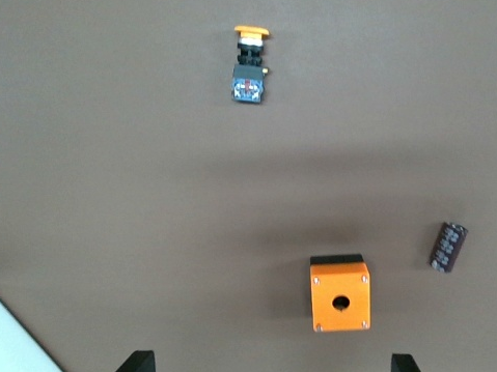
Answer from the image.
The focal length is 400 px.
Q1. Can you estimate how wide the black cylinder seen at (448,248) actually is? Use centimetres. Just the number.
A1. 3.3

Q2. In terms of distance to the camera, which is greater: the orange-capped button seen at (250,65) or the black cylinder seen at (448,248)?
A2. black cylinder

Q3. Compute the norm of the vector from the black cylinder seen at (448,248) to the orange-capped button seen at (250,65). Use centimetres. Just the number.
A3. 33.3

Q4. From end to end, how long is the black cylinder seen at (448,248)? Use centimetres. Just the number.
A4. 6.4

